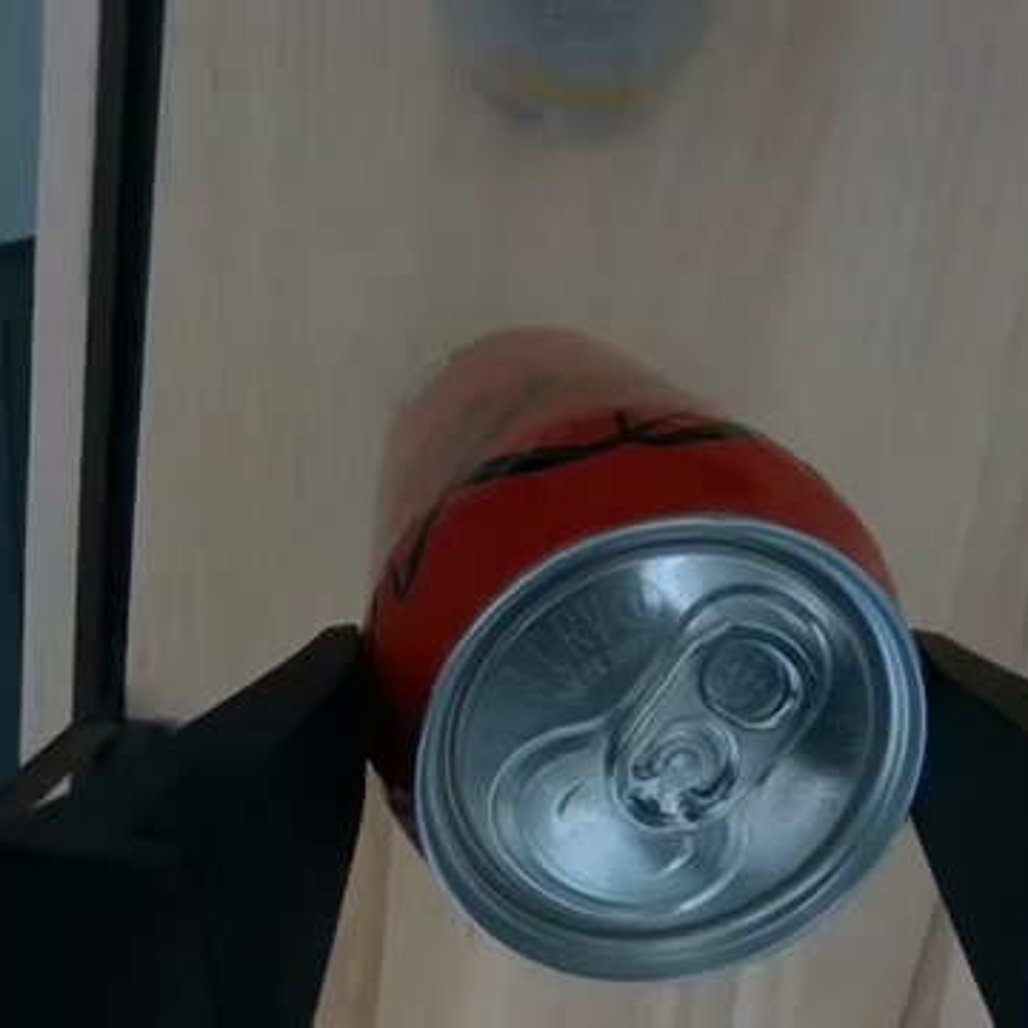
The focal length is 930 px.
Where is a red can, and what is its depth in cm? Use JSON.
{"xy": [612, 541], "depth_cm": 8.1}
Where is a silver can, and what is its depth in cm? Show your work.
Position in the image: (675, 738)
Edge pixels: (416, 788), (924, 710)
Apparent size = √((924 - 416)² + (788 - 710)²) = 514 px
Real size ≈ 4.9 cm
Depth = focal length × real size / apparent size = 930 × 4.9 / 514 = 8.9 cm
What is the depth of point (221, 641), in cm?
20.5
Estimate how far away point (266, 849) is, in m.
0.066
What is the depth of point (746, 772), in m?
0.090
